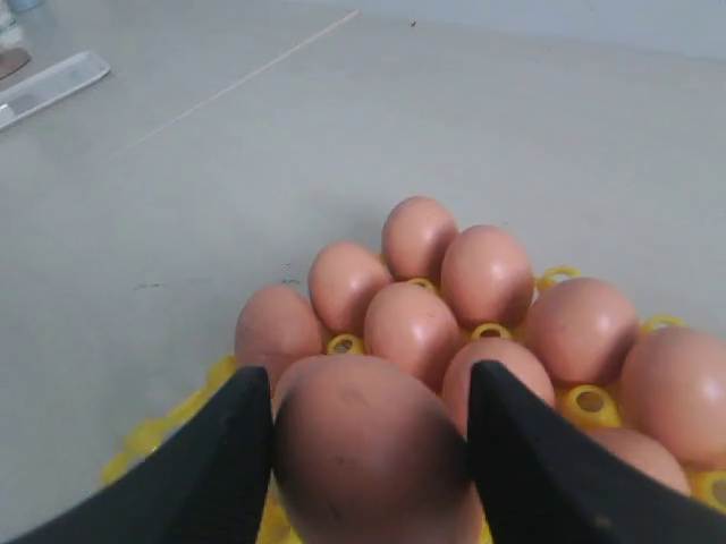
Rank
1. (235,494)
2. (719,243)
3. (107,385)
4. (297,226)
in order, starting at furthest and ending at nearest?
(297,226) > (107,385) > (719,243) > (235,494)

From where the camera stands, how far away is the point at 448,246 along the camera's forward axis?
270 mm

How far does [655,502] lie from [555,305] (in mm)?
161

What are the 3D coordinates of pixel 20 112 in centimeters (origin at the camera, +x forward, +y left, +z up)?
(82.1, 49.5, 20.0)

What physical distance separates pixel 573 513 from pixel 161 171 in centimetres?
55.9

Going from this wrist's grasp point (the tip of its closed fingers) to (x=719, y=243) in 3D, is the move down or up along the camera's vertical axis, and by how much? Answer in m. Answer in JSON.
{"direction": "up", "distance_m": 0.037}

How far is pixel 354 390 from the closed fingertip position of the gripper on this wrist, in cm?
0.5

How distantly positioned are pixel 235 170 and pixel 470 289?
0.332 metres

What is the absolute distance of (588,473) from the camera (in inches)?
2.95

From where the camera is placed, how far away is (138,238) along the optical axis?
48.5cm

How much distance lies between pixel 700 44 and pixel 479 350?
1.188 ft

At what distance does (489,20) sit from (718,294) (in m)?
0.396

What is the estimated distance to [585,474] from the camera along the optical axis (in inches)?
2.94

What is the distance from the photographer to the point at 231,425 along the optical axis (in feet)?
0.299

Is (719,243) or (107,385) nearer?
(719,243)

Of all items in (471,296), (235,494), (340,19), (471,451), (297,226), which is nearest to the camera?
(235,494)

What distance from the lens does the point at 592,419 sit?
20.4 centimetres

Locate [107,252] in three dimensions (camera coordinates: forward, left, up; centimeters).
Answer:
(48.6, 21.9, -0.2)

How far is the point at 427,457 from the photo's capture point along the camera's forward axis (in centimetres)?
11.6

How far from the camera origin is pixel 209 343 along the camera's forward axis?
36.5 cm

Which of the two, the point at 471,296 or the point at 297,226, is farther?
the point at 297,226

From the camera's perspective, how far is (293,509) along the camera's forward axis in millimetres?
116

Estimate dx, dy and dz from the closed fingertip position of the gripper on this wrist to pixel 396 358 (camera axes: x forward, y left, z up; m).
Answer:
(0.117, -0.013, -0.013)

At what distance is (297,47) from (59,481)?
0.555m

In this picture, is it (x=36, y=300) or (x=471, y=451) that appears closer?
(x=471, y=451)

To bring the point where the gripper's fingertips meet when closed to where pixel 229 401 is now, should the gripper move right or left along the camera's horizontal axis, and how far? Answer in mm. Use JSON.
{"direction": "left", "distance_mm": 25}

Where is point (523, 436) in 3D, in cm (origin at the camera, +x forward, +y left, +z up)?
(8.6, -2.5, -2.9)
